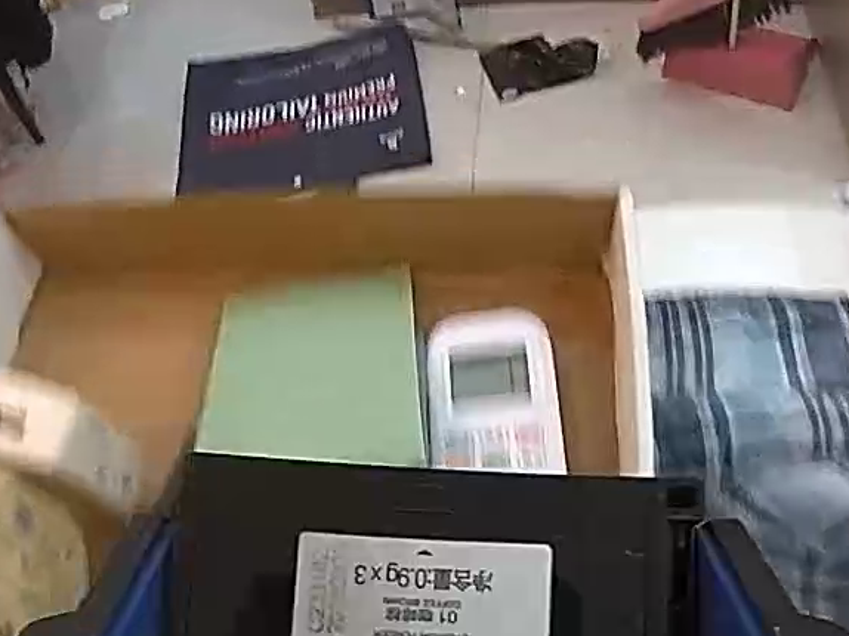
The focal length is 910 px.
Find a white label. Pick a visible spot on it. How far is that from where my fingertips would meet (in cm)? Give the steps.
Where the fingertips would meet: at (434, 546), depth: about 12.9 cm
White label: at (425, 618), depth: about 10.5 cm
Ahead = object depth - fingertip depth = 10.5 - 12.9 = -2.4 cm
Right of the fingertips: about -0.1 cm
Down from the fingertips: about 0.2 cm
Straight-line distance = sqrt(ahead^2 + right^2 + down^2) = sqrt((-2.4)^2 + (-0.1)^2 + 0.2^2) = 2.4 cm
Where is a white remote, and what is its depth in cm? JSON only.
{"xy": [494, 397], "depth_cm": 27.7}
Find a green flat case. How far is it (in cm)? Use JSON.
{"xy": [314, 382], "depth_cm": 28.2}
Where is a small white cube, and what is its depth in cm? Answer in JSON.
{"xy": [33, 434], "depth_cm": 23.7}
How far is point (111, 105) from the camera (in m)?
1.682
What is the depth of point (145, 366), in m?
0.320
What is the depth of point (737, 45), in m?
1.415
